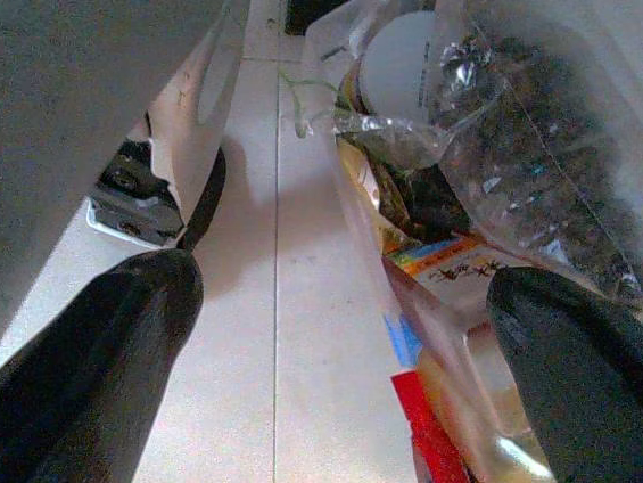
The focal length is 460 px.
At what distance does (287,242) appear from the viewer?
0.571m

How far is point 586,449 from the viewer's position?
0.075 metres

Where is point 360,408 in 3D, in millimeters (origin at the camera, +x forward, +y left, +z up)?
(565, -47, -202)

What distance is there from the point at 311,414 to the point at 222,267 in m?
0.208

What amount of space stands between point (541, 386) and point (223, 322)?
50.2cm

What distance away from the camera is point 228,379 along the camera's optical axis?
555mm

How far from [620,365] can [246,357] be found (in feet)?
1.715

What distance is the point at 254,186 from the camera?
572mm

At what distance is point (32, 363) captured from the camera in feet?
0.201

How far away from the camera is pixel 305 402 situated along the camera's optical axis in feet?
1.844

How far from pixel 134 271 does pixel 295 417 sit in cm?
52.4

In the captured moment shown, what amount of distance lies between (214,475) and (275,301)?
0.221m

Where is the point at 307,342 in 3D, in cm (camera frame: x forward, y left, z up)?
(56.4, 1.7, -12.2)

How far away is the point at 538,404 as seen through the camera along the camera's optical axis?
8.8cm

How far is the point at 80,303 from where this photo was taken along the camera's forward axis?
0.233ft

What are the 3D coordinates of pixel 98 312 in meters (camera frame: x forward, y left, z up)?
(0.069, 0.033, -0.011)

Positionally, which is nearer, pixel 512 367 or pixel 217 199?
pixel 512 367

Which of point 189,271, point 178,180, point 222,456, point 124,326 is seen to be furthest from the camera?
point 222,456

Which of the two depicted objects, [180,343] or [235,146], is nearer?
[180,343]

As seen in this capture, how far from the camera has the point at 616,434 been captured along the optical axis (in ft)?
0.223

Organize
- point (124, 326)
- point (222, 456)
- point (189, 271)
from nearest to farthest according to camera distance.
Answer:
point (124, 326) → point (189, 271) → point (222, 456)

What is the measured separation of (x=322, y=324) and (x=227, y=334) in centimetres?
11.6

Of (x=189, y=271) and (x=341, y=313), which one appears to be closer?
(x=189, y=271)
